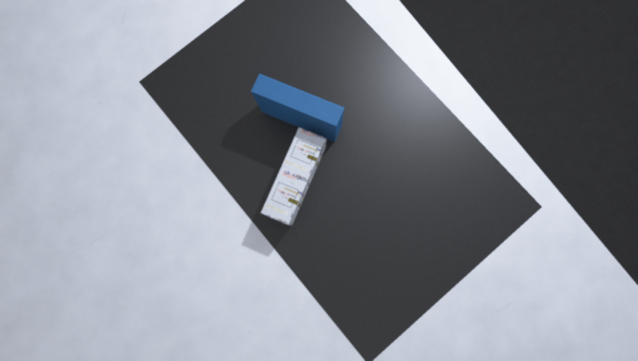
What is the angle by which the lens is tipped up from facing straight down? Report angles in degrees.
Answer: 8 deg
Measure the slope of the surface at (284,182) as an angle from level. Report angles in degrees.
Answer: 0 deg
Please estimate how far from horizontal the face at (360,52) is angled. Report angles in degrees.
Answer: 0 deg
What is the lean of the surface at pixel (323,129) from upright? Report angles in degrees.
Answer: 0 deg
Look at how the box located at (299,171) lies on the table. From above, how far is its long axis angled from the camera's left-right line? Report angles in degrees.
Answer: 67 deg
